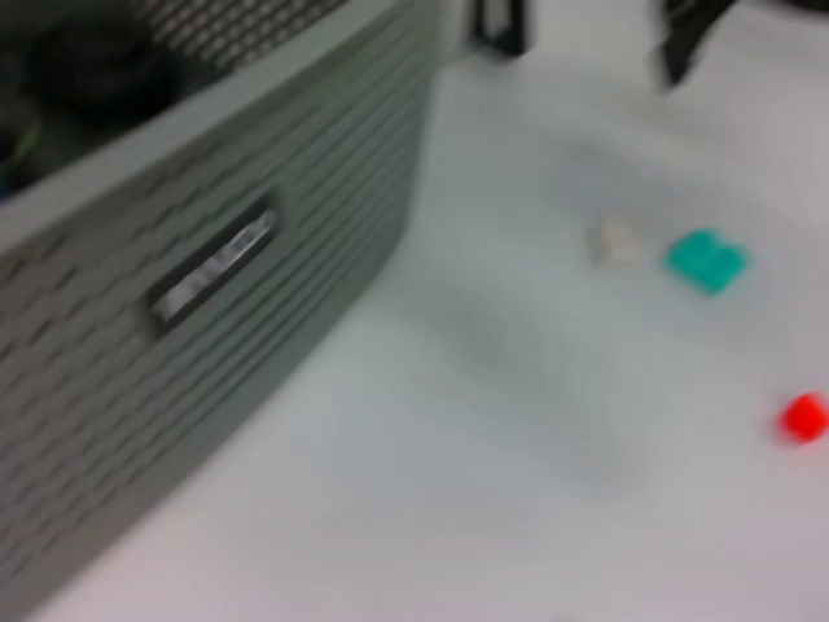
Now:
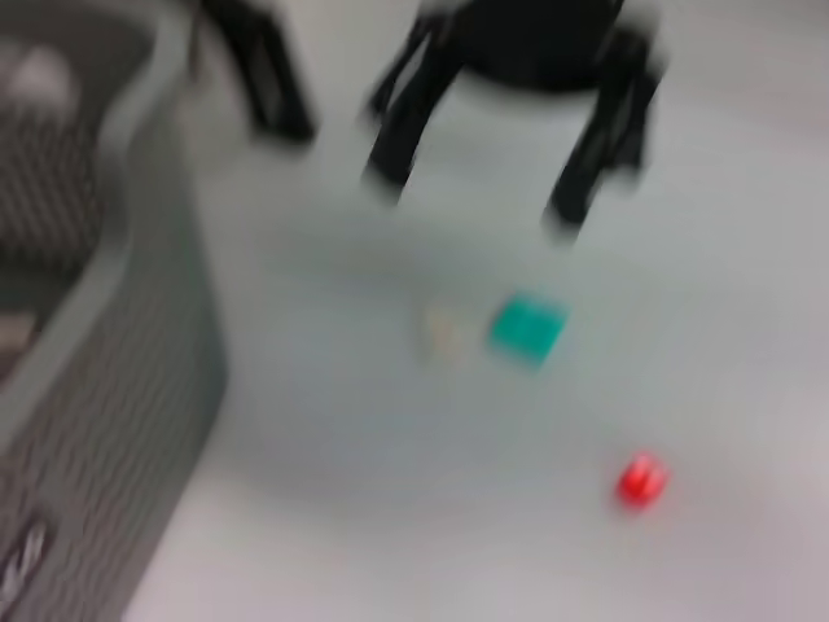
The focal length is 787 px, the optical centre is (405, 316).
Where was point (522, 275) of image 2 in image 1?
[708, 218]
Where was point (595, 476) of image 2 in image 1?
[756, 403]
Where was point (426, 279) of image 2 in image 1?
[610, 198]
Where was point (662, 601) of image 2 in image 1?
[810, 530]
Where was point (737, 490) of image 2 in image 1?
out of view
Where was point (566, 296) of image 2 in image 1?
[750, 246]
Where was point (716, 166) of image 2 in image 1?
out of view
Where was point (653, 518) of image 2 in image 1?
[811, 456]
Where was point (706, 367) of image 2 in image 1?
out of view
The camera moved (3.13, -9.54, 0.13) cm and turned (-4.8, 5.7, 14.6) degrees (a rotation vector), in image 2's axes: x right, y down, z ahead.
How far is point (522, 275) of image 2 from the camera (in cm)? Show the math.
Same point in image 1: (708, 218)
Lens distortion: small
Without the rotation = (708, 218) rotated by (4.8, -5.7, -14.6) degrees = (585, 92)
Disparity in y = 92 - 275 = -183 px
Pixels from centre = 92 - 316 = -224 px
Depth = (focal length * move down - pixels from centre * move ahead) / disparity = (787 * (-9.54) - (-224) * 0.13) / (-183) = (-7507.98 - (-29.12)) / (-183) = -7478.86 / (-183) = 40.9 cm
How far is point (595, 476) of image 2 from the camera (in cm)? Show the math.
Same point in image 1: (756, 403)
Lens distortion: small
Without the rotation = (756, 403) rotated by (4.8, -5.7, -14.6) degrees = (668, 257)
Disparity in y = 257 - 476 = -219 px
Pixels from centre = 257 - 316 = -59 px
Depth = (focal length * move down - pixels from centre * move ahead) / disparity = (787 * (-9.54) - (-59) * 0.13) / (-219) = (-7507.98 - (-7.67)) / (-219) = -7500.31 / (-219) = 34.2 cm
